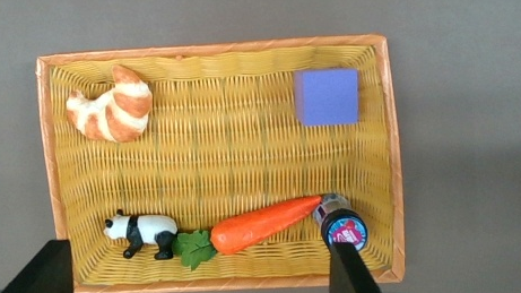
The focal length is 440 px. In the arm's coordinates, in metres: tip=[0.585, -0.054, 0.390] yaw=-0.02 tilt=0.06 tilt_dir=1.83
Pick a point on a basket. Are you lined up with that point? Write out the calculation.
Basket: pixel (223, 151)
Spot straight below the gripper: (226, 142)
Error right in the picture: about -0.004 m
Error up in the picture: about -0.010 m
Picture right, in the arm's axes = (cos(yaw), sin(yaw)) = (cos(-0.02), sin(-0.02)) = (1.000, -0.020)
Picture up, in the arm's axes = (-sin(yaw), cos(yaw)) = (0.020, 1.000)
Move = error right * picture right + error up * picture up = -0.004 * (1.000, -0.020) + (-0.010) * (0.020, 1.000) = (-0.004, -0.010) m
Goal = tip + move = (0.585, -0.054) + (-0.004, -0.010) = (0.581, -0.064) m
Distance to move = sqrt((-0.004)^2 + (-0.010)^2) = 0.011 m
Lined up (within 0.02 m)? 0.011 < 0.02, so yes
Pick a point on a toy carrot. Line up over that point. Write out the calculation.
Toy carrot: pixel (245, 230)
Spot straight below the gripper: (226, 142)
Error right in the picture: about 0.022 m
Error up in the picture: about -0.104 m
Picture right, in the arm's axes = (cos(yaw), sin(yaw)) = (cos(-0.02), sin(-0.02)) = (1.000, -0.020)
Picture up, in the arm's axes = (-sin(yaw), cos(yaw)) = (0.020, 1.000)
Move = error right * picture right + error up * picture up = 0.022 * (1.000, -0.020) + (-0.104) * (0.020, 1.000) = (0.020, -0.104) m
Goal = tip + move = (0.585, -0.054) + (0.020, -0.104) = (0.605, -0.158) m
Distance to move = sqrt(0.020^2 + (-0.104)^2) = 0.106 m
Already lined up (within 0.02 m)? 0.106 >= 0.02, so no
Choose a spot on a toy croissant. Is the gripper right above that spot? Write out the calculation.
Toy croissant: pixel (115, 117)
Spot straight below the gripper: (226, 142)
Error right in the picture: about -0.126 m
Error up in the picture: about 0.037 m
Picture right, in the arm's axes = (cos(yaw), sin(yaw)) = (cos(-0.02), sin(-0.02)) = (1.000, -0.020)
Picture up, in the arm's axes = (-sin(yaw), cos(yaw)) = (0.020, 1.000)
Move = error right * picture right + error up * picture up = -0.126 * (1.000, -0.020) + 0.037 * (0.020, 1.000) = (-0.125, 0.040) m
Goal = tip + move = (0.585, -0.054) + (-0.125, 0.040) = (0.460, -0.014) m
Distance to move = sqrt((-0.125)^2 + 0.040^2) = 0.131 m
Lined up (within 0.02 m)? 0.131 >= 0.02, so no
